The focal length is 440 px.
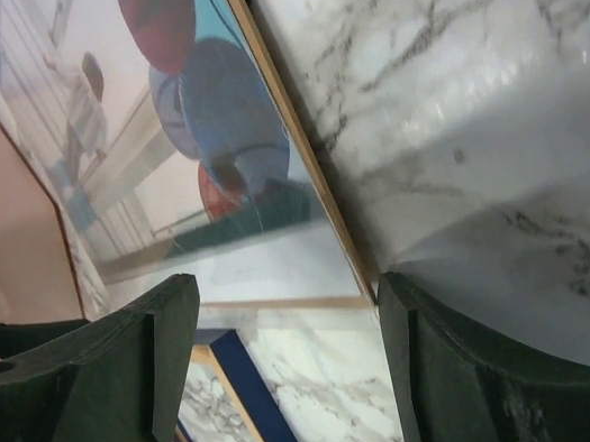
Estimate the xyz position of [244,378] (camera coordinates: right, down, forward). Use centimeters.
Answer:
(-3.1, 9.8, 27.4)

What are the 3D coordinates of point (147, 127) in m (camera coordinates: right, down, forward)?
(-0.076, -0.048, 0.229)

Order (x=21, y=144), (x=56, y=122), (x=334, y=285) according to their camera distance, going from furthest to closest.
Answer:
1. (x=21, y=144)
2. (x=56, y=122)
3. (x=334, y=285)

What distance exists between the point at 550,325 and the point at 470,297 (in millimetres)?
22

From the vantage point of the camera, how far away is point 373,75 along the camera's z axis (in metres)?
0.12

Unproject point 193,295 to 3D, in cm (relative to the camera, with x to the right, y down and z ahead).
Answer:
(-3.2, 2.4, 14.2)

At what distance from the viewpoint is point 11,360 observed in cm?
7.7

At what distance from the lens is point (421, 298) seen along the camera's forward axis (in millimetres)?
111

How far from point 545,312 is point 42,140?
43.7 cm

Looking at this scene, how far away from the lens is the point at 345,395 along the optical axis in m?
0.21

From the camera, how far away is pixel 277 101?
0.477 feet

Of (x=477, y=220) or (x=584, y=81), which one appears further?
(x=477, y=220)

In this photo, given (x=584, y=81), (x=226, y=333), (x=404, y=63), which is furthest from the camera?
(x=226, y=333)

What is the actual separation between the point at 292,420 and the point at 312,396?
1.92 inches

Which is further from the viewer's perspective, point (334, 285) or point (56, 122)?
point (56, 122)

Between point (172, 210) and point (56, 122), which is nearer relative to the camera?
point (172, 210)

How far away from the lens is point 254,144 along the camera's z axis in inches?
6.49

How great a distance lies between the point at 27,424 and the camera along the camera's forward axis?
0.194ft

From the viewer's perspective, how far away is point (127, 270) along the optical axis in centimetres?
37.5

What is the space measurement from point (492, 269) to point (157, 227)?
21.1cm

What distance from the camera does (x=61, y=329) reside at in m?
0.43

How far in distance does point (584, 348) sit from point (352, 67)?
0.10m

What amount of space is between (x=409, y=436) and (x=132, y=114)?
204 millimetres
